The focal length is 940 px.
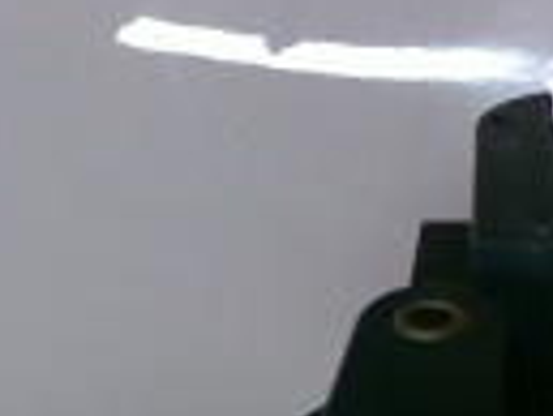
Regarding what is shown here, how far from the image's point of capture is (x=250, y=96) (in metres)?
0.19

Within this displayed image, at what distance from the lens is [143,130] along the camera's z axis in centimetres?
19.5

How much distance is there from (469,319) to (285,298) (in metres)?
0.11

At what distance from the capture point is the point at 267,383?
0.594 feet

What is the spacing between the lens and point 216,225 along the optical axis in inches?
7.41

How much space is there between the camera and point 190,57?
7.55 inches

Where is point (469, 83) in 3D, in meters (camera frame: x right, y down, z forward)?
(0.035, -0.023, 0.170)

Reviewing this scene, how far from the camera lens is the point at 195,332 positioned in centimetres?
18.8

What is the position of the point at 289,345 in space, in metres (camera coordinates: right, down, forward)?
(0.003, 0.025, 0.180)

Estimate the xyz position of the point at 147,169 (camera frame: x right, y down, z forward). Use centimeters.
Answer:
(-2.4, -0.8, 19.4)

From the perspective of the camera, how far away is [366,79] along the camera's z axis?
17.8 centimetres

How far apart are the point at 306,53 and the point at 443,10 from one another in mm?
28

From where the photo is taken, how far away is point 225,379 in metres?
0.18

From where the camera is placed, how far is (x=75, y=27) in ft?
0.66
